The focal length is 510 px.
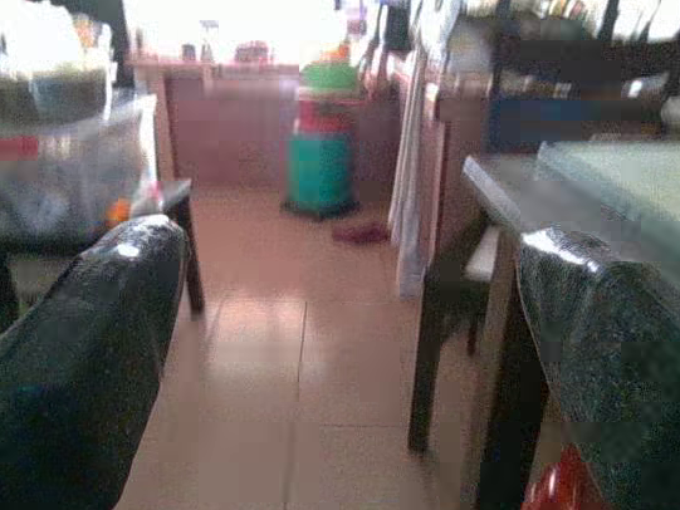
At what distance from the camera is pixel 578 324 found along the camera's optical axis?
0.083 m

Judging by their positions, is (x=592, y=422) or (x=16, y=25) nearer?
(x=592, y=422)

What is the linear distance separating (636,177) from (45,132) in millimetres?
1018

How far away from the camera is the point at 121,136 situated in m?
1.143

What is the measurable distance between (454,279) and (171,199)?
0.745 m

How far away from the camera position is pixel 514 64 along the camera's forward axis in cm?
107.7

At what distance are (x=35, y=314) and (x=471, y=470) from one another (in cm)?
67.8

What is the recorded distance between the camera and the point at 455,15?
1.116 m

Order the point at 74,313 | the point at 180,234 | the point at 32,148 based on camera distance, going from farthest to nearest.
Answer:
the point at 32,148 > the point at 180,234 > the point at 74,313

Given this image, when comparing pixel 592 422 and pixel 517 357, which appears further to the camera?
pixel 517 357

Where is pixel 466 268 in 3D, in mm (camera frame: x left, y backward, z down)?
(-225, -922, 22)

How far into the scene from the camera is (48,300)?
0.218ft

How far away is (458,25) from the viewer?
1127mm

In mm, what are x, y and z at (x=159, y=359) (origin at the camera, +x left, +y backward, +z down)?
(30, -84, 17)

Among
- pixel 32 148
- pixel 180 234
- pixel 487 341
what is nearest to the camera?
pixel 180 234

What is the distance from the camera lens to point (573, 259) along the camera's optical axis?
8.5 centimetres

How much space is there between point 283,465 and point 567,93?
3.118 ft

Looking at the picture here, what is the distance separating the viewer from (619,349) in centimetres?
7.4

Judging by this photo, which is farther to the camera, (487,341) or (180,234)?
(487,341)

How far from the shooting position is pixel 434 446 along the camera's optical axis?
106.6 centimetres

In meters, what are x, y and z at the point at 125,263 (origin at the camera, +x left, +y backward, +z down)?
(0.032, -0.075, 0.001)

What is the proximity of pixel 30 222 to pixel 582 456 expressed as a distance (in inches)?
47.00

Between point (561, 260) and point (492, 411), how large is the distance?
0.535m
